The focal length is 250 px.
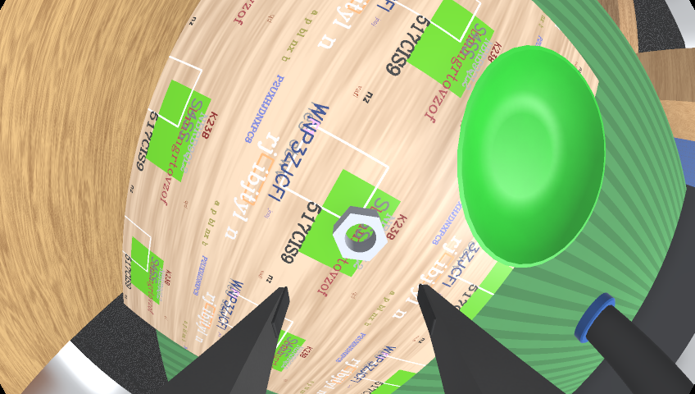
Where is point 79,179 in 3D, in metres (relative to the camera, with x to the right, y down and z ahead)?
(-0.414, -0.027, 0.214)

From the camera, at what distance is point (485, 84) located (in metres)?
0.124

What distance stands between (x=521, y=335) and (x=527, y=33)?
325mm

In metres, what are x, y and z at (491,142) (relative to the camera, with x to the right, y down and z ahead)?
(0.105, -0.040, 0.155)

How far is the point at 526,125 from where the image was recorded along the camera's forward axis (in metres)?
0.151

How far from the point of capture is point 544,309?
0.206 meters

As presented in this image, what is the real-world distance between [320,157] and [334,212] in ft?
0.130

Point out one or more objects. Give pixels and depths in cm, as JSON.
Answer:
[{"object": "nut", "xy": [364, 246], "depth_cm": 16.9}, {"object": "bowl", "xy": [529, 156], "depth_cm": 15.7}]

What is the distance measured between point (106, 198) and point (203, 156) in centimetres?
35.1

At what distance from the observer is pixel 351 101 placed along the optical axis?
15.3 cm

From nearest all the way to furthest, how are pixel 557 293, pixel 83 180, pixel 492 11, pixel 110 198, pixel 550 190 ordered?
pixel 492 11 < pixel 550 190 < pixel 557 293 < pixel 83 180 < pixel 110 198

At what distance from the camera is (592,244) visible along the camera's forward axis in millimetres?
186

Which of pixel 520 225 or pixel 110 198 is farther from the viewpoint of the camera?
pixel 110 198

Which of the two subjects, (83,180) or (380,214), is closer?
(380,214)

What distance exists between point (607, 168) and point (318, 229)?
0.320m

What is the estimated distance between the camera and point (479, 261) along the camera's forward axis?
184mm

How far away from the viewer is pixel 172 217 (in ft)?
0.567

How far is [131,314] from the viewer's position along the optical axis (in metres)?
1.309
